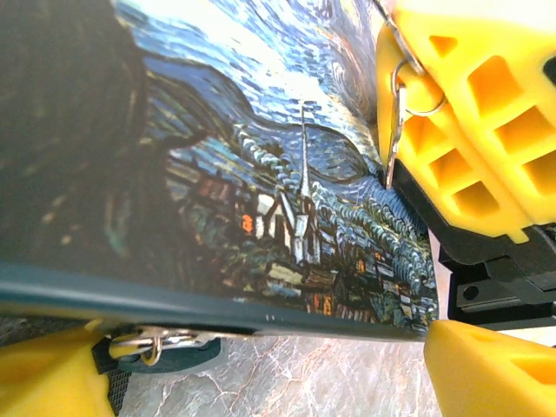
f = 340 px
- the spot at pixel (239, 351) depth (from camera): 139 millimeters
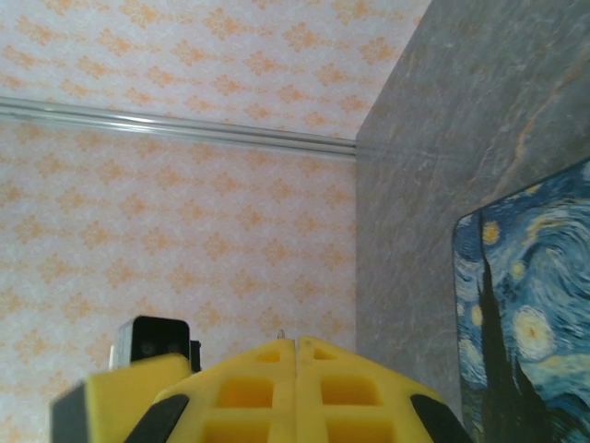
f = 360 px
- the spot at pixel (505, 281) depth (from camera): 181 millimeters
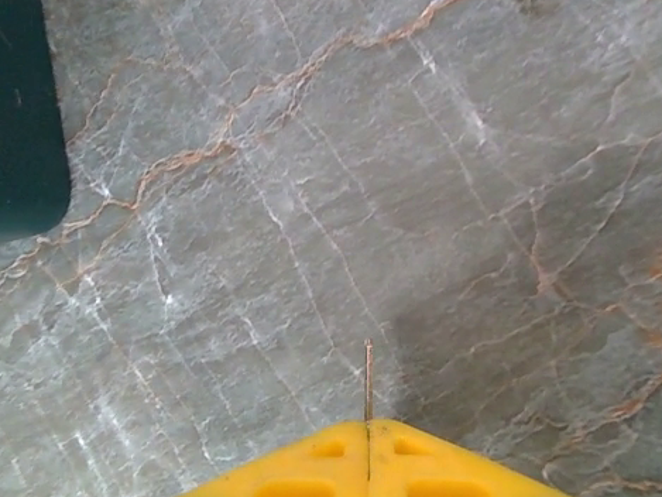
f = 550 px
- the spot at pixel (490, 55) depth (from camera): 95 millimeters
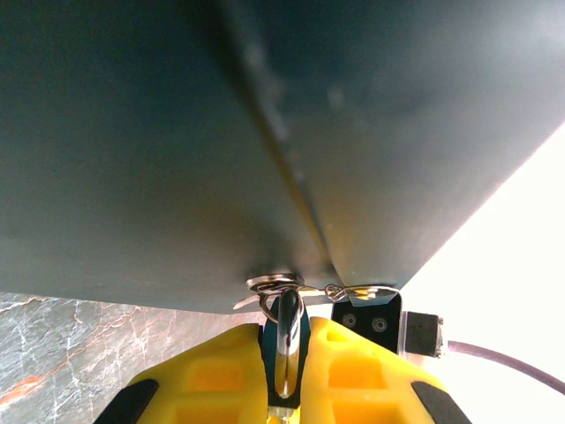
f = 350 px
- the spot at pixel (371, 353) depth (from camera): 72 millimeters
